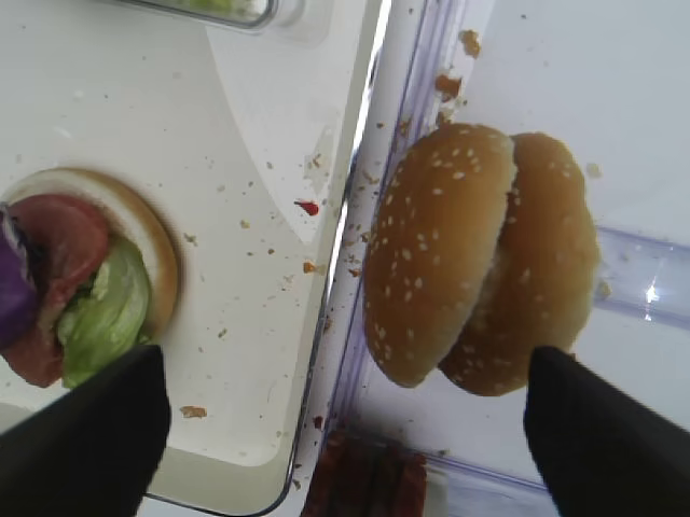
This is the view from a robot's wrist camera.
Quick one: the surface at (461, 119) nearer the lens than the surface at (496, 152)? Yes or no? no
Quick one: the surface at (508, 239) nearer the lens than the surface at (626, 199)? Yes or no? yes
Quick one: the surface at (28, 349) nearer the lens than the surface at (443, 497)? Yes or no? yes
The surface at (124, 345): less than 400 mm from camera? Yes or no? yes
Give the 3D distance separating the surface at (626, 199) and the surface at (508, 239). In millimeters, please. ~95 mm
